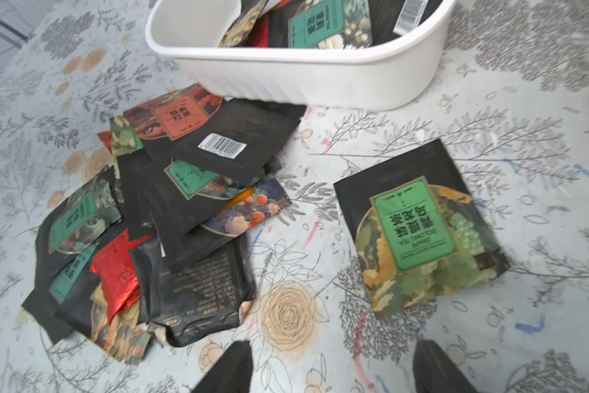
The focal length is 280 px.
- move to the storage box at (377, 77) in tool frame: Right 2.6 cm, up 7.0 cm, forward 12.3 cm
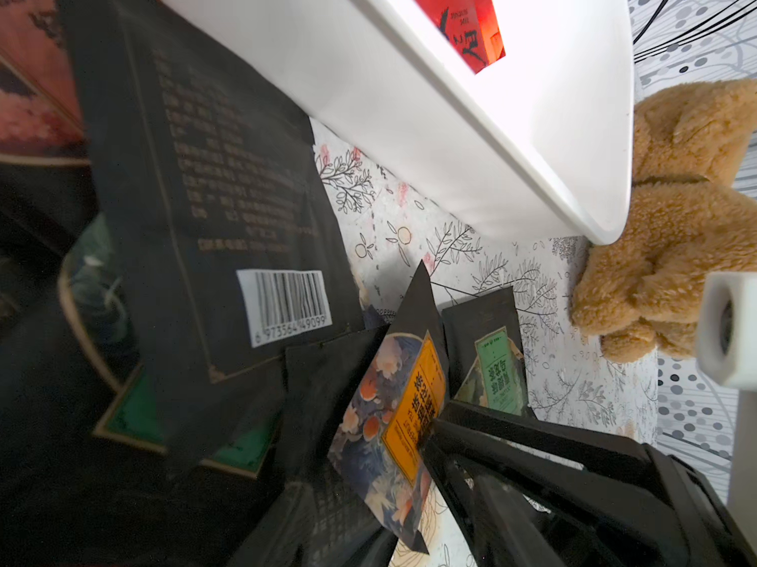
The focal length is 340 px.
- move to the tan plush toy in tool frame: Right 24.1 cm, up 1.8 cm, forward 19.6 cm
